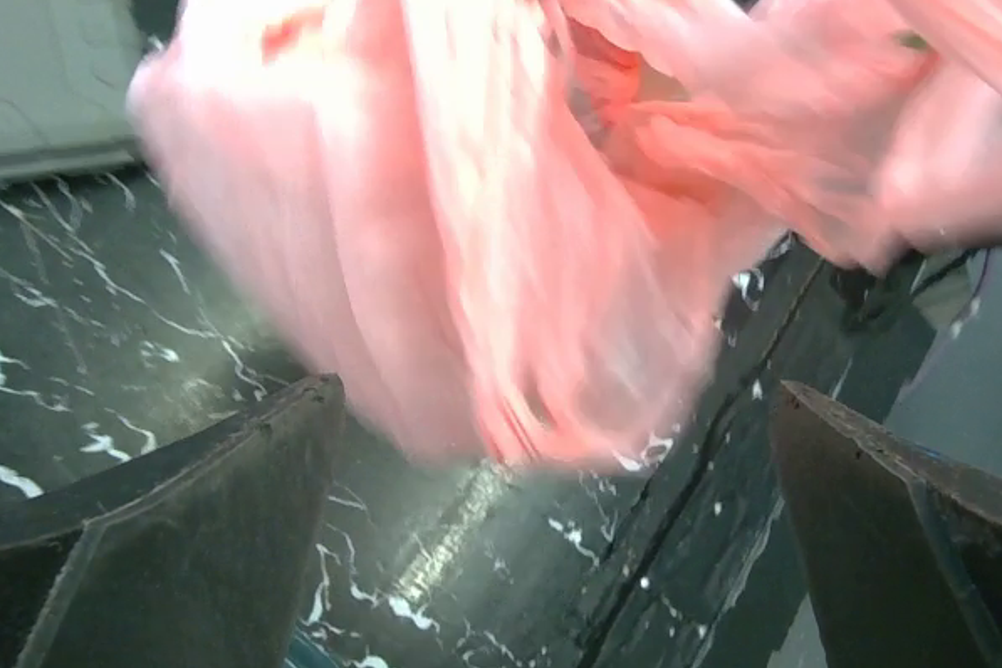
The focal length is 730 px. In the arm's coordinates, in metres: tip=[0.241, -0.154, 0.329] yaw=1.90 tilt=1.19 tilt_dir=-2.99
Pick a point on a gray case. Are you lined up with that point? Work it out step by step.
Gray case: pixel (0, 29)
Spot straight below the gripper: (520, 406)
Gap right in the picture ≈ -0.192 m
Gap up in the picture ≈ 0.210 m
Picture right, in the arm's axes = (cos(yaw), sin(yaw)) = (cos(1.90), sin(1.90)) = (-0.323, 0.946)
Picture up, in the arm's axes = (-sin(yaw), cos(yaw)) = (-0.946, -0.323)
Move = gap right × picture right + gap up × picture up = -0.192 × (-0.323, 0.946) + 0.210 × (-0.946, -0.323) = (-0.137, -0.249) m
Goal = tip + move = (0.241, -0.154) + (-0.137, -0.249) = (0.104, -0.403) m
Length of the move = √((-0.137)² + (-0.249)²) = 0.284 m
Lined up (within 0.02 m)? 0.284 ≥ 0.02, so no
